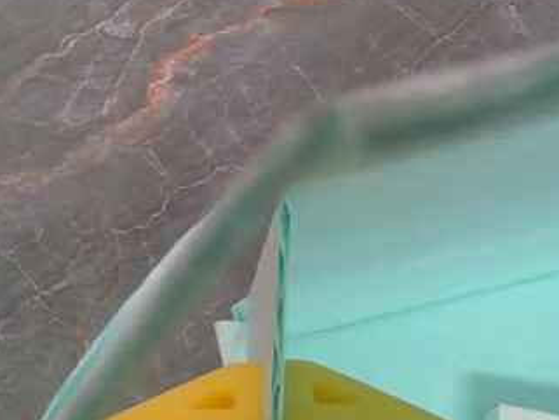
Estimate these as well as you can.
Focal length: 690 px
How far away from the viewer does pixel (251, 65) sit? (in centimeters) 22.8 cm
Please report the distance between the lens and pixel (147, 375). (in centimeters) 19.2 cm
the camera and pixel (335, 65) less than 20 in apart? Yes
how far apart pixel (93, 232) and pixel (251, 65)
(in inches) 3.0 in
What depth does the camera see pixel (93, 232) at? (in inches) 8.1 in
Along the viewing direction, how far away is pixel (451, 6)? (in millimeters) 240 mm
